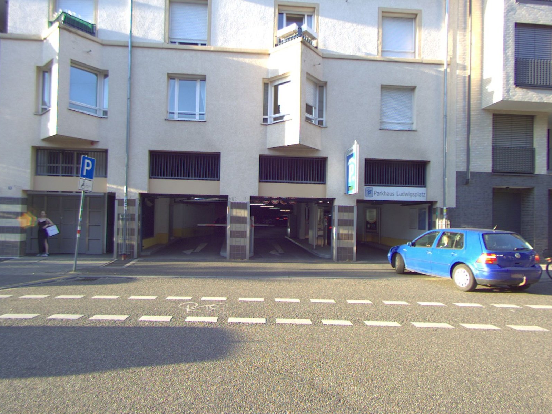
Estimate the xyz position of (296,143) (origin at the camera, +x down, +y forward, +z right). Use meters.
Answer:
(-2.14, 11.99, 0.71)

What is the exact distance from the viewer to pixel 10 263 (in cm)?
988

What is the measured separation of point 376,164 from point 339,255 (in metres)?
3.69

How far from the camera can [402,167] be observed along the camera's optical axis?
13486 mm

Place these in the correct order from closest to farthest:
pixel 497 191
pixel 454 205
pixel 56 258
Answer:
1. pixel 56 258
2. pixel 454 205
3. pixel 497 191

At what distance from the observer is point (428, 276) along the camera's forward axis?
998cm

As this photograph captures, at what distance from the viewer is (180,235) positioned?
21.3 metres

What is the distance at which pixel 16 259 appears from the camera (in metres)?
10.7

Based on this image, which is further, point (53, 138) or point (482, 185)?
point (482, 185)

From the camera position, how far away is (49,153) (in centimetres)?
1362

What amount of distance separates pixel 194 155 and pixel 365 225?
10228 millimetres

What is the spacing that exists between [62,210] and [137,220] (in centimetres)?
347

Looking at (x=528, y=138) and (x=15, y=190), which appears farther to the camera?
(x=528, y=138)

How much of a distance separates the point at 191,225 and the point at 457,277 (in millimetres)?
18068

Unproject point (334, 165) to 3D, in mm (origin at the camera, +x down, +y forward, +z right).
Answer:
(-1506, 12855, 2164)

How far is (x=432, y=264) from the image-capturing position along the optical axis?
9173 millimetres

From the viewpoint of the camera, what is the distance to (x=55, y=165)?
11766 mm

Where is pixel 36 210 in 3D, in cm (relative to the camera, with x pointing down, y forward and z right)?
(12, 1275, -937)

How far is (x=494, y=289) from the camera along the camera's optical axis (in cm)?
823

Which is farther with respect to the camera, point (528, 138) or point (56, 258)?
point (528, 138)

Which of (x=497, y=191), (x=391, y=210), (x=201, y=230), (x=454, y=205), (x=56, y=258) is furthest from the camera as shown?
(x=201, y=230)

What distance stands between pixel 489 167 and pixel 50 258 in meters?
16.4

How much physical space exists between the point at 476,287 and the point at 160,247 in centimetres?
1147
